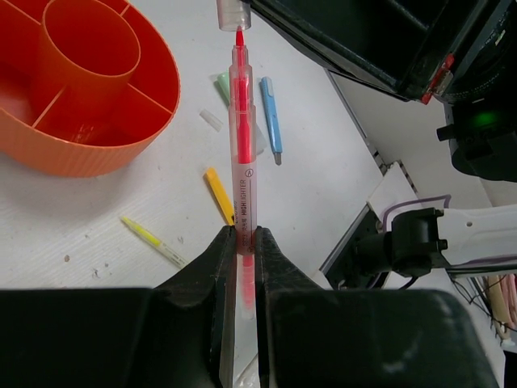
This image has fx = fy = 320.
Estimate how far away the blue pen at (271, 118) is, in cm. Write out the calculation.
True span ≈ 14.2 cm
Edge pixels: (265, 77), (279, 164)
Span in the image = √((279 − 265)² + (164 − 77)²) = 88 px
Depth = focal length × true span / span in the image = 320 × 14.2 / 88 = 51.6 cm
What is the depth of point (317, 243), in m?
0.49
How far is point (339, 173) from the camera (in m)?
0.58
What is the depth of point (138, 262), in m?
0.31
